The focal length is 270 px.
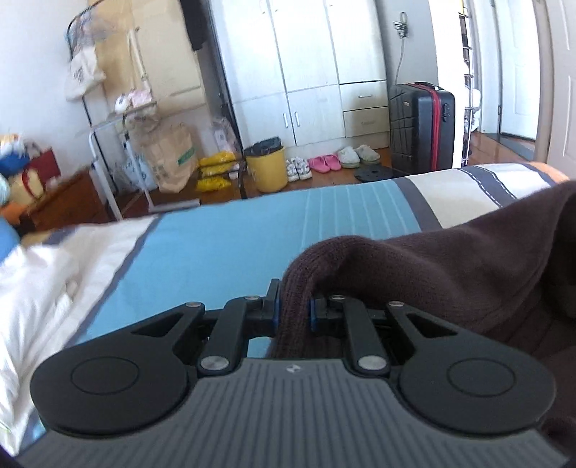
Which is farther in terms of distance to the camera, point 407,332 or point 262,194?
point 262,194

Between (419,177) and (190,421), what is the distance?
48.8cm

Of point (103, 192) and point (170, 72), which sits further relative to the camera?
point (170, 72)

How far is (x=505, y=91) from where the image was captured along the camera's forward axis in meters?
1.68

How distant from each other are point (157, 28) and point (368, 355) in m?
2.02

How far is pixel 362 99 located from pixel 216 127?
97.6 cm

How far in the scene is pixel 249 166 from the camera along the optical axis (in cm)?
142.5

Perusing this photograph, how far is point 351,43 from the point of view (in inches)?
54.44

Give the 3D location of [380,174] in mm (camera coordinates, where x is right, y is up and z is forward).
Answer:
(472, 282, 1410)

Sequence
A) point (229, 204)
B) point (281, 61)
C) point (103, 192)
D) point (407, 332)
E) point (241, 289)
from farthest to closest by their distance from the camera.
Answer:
point (281, 61) > point (103, 192) > point (229, 204) > point (241, 289) > point (407, 332)

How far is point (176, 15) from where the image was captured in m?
1.21

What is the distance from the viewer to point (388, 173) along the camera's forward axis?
140.3cm

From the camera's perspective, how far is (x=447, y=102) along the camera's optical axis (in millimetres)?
857

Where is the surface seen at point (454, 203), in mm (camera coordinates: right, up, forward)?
(242, 34, 355)

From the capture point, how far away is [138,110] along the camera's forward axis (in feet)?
3.43

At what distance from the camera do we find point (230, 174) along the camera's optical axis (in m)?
1.66

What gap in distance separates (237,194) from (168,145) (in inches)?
19.54

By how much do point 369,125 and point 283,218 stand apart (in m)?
1.54

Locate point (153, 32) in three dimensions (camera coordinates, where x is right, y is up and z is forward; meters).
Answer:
(-0.936, 1.291, 1.257)

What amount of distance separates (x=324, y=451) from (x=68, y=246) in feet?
2.32

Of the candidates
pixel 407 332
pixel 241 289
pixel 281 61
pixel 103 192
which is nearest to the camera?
pixel 407 332

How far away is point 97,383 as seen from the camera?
4.6 centimetres

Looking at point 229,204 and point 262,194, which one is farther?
point 262,194
